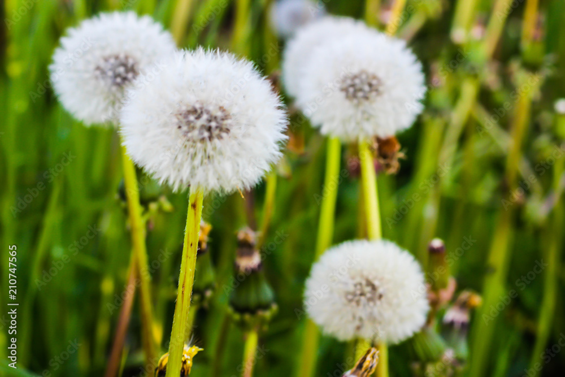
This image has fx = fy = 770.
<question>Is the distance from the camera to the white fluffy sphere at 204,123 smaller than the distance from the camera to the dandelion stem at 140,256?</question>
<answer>yes</answer>
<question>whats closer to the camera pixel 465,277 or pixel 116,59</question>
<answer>pixel 116,59</answer>
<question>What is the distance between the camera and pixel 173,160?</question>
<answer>20.7 centimeters</answer>
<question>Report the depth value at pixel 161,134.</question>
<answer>20.9 centimeters</answer>
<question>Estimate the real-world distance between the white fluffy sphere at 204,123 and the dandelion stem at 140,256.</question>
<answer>8.5 centimeters</answer>
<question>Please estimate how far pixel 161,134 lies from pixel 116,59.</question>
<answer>6.5 centimeters</answer>
